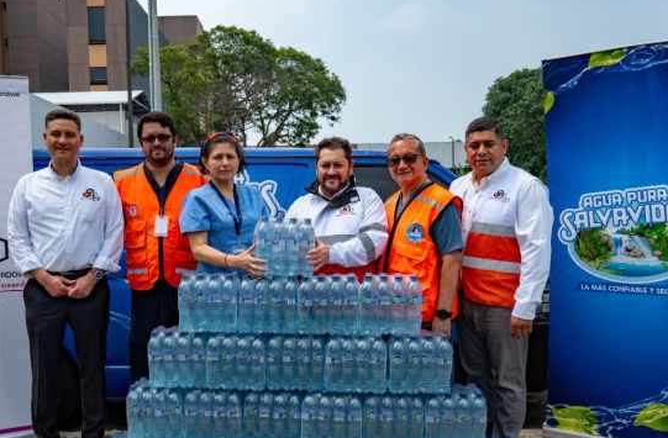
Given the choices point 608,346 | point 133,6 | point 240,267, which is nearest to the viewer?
point 240,267

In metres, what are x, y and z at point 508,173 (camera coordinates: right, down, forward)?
(1.07, -0.28, 3.51)

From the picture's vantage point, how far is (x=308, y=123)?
29164 millimetres

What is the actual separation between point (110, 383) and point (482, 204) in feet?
9.54

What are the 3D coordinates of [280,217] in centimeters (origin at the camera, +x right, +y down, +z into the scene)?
(-39, -1, 412)

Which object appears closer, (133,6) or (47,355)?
(47,355)

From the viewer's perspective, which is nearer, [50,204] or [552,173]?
[50,204]

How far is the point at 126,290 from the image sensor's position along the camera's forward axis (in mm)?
4013

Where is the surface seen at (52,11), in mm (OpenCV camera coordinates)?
(-22464, -16526, 44857)

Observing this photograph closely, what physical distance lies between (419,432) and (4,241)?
3.01 meters

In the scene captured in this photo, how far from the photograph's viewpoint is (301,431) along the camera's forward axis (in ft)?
9.73

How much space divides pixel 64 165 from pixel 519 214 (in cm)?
278

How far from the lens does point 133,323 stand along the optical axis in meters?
3.50

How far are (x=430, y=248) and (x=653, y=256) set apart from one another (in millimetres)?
1619

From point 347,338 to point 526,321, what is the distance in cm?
109

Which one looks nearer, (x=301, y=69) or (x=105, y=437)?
(x=105, y=437)

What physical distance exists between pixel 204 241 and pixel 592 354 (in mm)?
2740

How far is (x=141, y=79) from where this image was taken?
4814 centimetres

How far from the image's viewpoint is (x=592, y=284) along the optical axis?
394 centimetres

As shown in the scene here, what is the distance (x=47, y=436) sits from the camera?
3.41m

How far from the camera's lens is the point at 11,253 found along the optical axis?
3410 millimetres

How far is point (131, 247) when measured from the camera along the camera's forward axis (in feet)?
11.7

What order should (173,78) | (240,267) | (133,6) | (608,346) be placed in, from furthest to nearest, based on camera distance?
(133,6) → (173,78) → (608,346) → (240,267)
